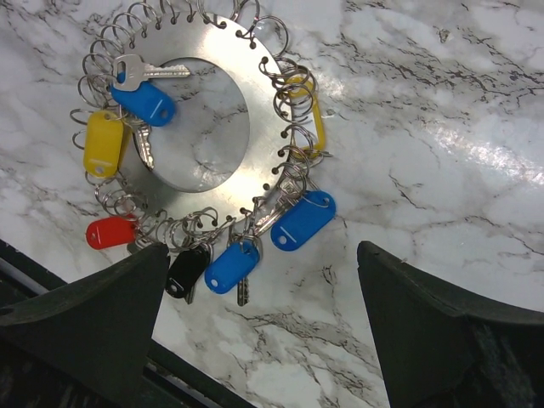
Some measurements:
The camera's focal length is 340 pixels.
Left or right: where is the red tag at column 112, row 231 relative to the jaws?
From what I can see, left.
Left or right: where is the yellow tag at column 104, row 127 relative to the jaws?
From what I can see, left.
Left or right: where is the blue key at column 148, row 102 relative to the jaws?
From what I can see, left.
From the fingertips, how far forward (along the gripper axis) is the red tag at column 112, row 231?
6.5 centimeters from the fingertips.
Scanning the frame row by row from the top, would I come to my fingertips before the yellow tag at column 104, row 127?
No.
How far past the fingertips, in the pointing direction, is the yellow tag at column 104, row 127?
Around 10.3 centimeters to go.
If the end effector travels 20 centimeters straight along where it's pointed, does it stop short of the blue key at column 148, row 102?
no
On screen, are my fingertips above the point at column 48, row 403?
Yes.
